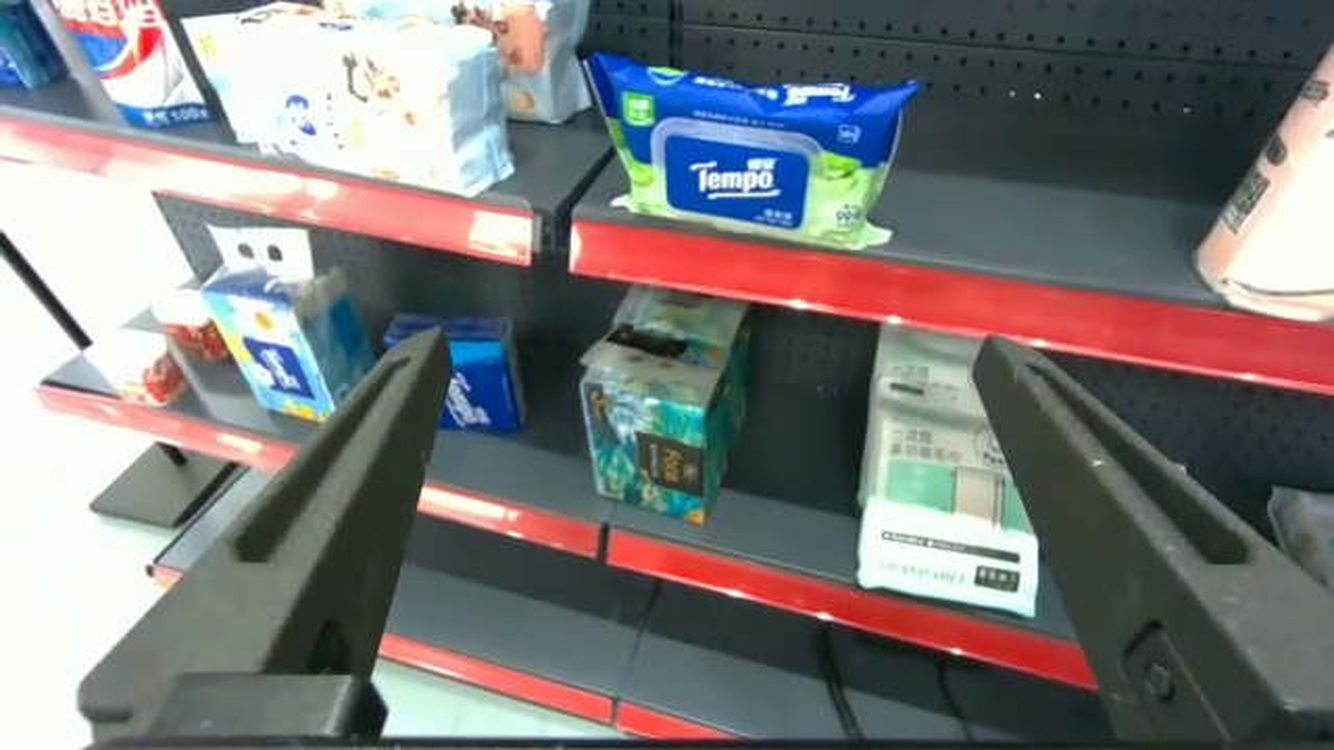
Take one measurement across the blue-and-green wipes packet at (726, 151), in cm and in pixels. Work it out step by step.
Real span ≈ 18.2 cm
Edges: (615, 141), (891, 166)
Span in the image = √((891 - 615)² + (166 - 141)²) = 277 px
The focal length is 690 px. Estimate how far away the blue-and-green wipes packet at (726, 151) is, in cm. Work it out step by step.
Depth = focal length × real span / span in the image = 690 × 18.2 / 277 = 45.3 cm
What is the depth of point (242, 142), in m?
0.57
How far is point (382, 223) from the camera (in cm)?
54.2
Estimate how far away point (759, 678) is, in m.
1.00
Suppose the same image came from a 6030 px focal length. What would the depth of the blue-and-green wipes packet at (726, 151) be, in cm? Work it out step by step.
Depth = focal length × real span / span in the image = 6030 × 18.2 / 277 = 396.2 cm
